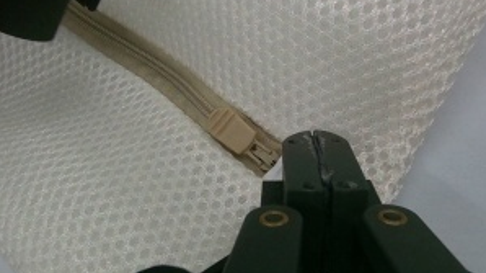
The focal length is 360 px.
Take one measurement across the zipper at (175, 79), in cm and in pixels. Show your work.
Real size ≈ 1.2 cm
Opposite edges: (164, 94), (185, 67)
Apparent size = sqrt((185 - 164)^2 + (94 - 67)^2) = 34 px
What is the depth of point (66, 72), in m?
0.140
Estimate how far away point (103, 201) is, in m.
0.097
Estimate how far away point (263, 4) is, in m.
0.114
